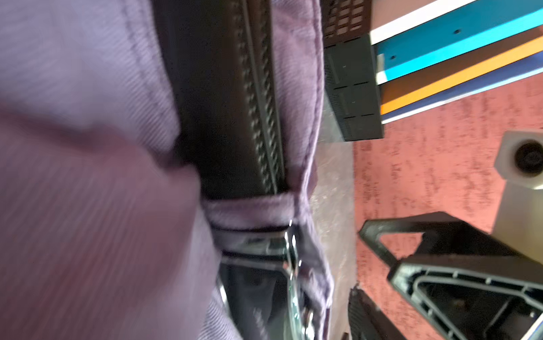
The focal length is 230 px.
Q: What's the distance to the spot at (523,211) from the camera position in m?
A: 0.152 meters.
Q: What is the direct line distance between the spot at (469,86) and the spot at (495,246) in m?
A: 0.328 meters.
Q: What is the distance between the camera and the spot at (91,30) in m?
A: 0.058 meters.
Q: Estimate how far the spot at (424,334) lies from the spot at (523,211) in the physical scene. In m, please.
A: 0.650 meters.
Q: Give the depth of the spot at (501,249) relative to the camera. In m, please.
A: 0.153 meters.
